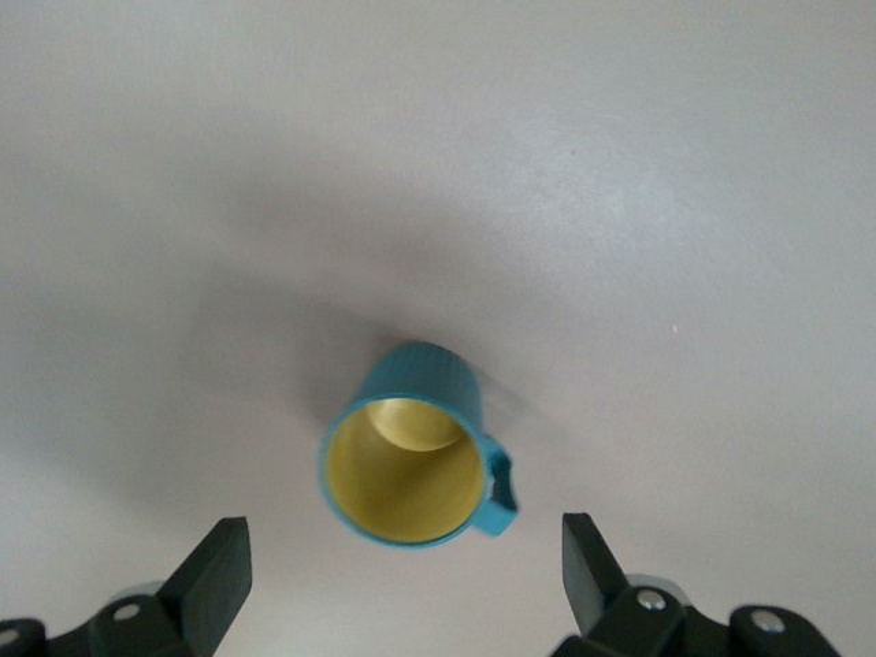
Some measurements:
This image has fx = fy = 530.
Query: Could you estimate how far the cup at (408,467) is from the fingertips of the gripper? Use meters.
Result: 0.151 metres.
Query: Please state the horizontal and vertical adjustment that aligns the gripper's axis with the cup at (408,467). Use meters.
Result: Left 0.007 metres and down 0.038 metres.
